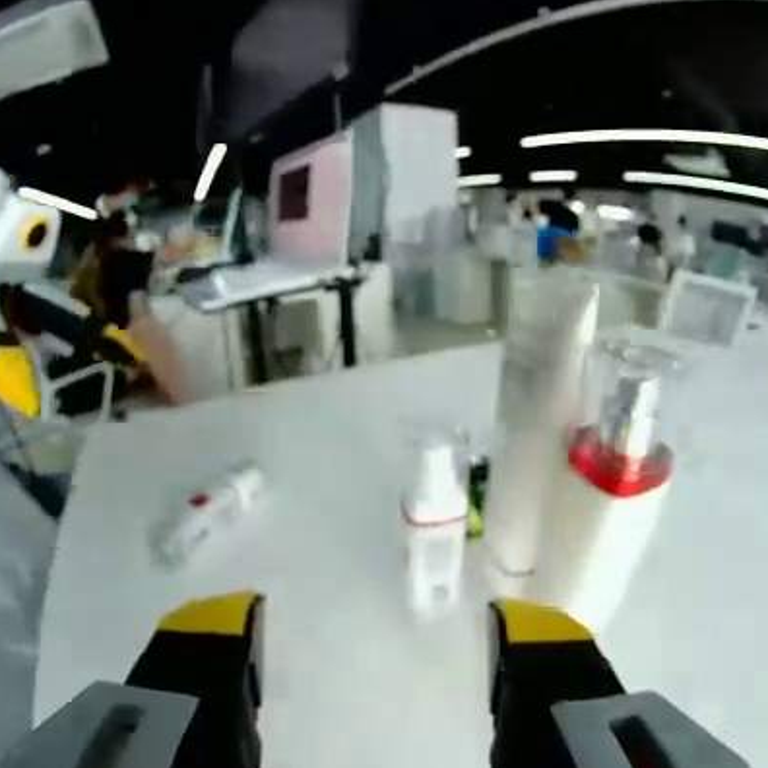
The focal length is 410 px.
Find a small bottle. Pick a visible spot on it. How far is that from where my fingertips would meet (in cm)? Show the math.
Where the fingertips would meet: pixel (411, 579), depth ≈ 12.8 cm
Small bottle: pixel (435, 503), depth ≈ 17.3 cm
Ahead = object depth - fingertip depth = 17.3 - 12.8 = 4.5 cm
Right of the fingertips ≈ 1.4 cm
Down from the fingertips ≈ -1.6 cm
Total distance = sqrt(ahead^2 + right^2 + down^2) = sqrt(4.5^2 + 1.4^2 + (-1.6)^2) = 5.0 cm
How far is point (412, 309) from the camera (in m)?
4.202
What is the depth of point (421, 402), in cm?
49.8
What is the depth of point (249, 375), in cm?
173.6
